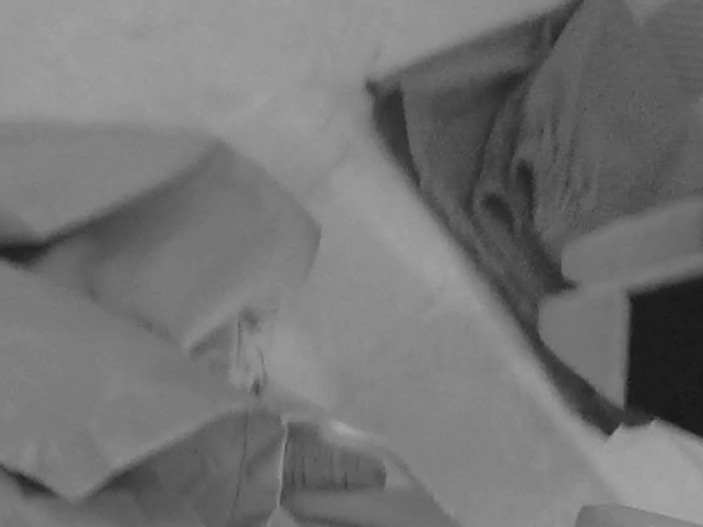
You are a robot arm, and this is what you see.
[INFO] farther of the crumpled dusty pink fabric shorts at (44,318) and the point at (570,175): The point at (570,175)
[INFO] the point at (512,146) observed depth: 49 cm
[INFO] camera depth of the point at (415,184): 49 cm
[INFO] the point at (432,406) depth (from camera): 43 cm
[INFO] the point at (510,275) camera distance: 48 cm
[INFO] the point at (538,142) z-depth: 47 cm
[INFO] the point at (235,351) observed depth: 33 cm
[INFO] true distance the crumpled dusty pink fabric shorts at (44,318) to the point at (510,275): 33 cm
